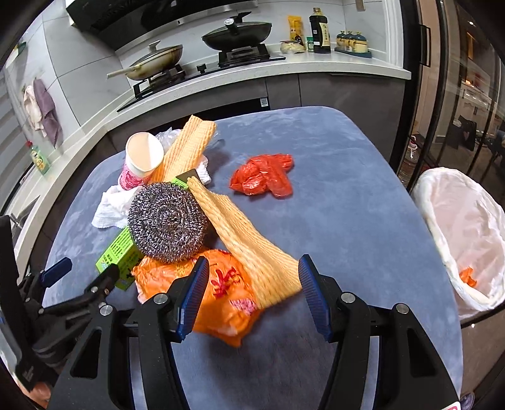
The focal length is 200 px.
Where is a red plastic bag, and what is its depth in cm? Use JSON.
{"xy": [265, 175], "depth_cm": 21.6}
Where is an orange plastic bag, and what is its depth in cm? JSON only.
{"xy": [220, 284], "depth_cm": 14.8}
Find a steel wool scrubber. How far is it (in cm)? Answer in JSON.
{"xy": [167, 220], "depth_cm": 16.5}
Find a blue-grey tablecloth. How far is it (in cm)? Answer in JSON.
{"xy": [347, 205], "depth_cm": 20.7}
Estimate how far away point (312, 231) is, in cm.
19.5
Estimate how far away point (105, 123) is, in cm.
58.4
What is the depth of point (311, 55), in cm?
61.7
